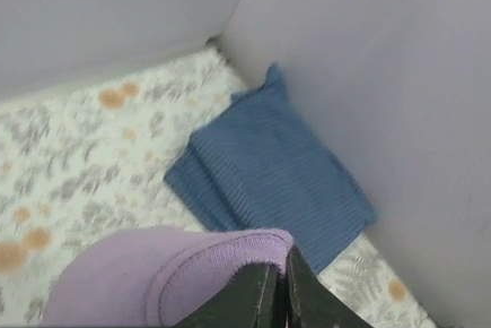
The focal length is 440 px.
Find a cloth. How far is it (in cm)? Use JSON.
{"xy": [253, 170], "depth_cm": 73.5}
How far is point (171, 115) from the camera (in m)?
0.739
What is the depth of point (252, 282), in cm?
10.3
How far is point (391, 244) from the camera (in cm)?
84.9
